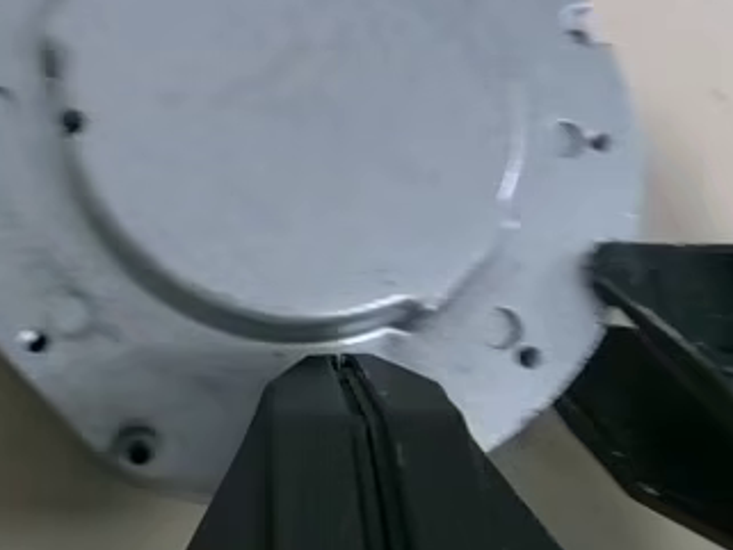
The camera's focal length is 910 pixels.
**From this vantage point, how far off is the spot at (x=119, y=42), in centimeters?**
10.1

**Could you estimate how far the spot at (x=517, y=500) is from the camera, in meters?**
0.070

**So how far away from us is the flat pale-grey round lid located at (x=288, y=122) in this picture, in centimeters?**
10.4

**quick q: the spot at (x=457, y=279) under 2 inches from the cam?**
no

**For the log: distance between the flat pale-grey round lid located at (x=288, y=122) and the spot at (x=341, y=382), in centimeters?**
3.5

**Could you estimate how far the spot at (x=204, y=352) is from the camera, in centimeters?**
9.6

